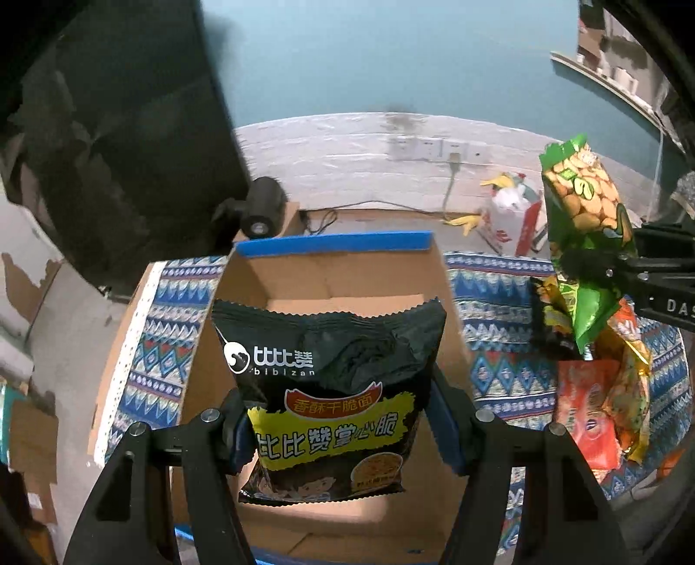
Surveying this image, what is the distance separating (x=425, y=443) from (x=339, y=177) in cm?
84.8

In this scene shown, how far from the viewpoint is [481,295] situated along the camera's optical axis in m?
0.32

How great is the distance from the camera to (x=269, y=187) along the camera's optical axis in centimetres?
83.8

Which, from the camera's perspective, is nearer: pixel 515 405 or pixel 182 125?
pixel 515 405

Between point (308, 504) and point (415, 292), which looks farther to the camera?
point (415, 292)

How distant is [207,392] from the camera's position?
21.4 centimetres

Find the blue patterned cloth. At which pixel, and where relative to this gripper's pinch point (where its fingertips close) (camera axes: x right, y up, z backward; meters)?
(491,304), offset (0.194, 0.019, -0.188)

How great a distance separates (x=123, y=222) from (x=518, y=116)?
1119 mm

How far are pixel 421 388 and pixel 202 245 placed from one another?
746mm

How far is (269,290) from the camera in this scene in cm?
35.8

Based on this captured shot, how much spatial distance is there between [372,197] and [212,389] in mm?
864

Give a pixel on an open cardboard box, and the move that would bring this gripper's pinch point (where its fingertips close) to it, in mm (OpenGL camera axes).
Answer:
(343, 274), offset (-2, 57, -190)

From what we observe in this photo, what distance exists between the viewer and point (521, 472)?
0.20 metres

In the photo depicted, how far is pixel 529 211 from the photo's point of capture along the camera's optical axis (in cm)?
62.6

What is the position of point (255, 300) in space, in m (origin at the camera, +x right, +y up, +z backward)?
(-0.118, -0.010, -0.335)

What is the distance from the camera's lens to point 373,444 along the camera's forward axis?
87 millimetres

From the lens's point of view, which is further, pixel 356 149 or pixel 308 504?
pixel 356 149

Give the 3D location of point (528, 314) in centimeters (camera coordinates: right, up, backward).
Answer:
(26.0, -3.1, -31.4)

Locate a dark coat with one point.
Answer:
(109,144)

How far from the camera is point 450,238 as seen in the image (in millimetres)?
907

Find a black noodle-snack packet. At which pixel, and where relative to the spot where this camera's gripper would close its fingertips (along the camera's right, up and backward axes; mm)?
(330, 370), offset (-4, 12, 54)
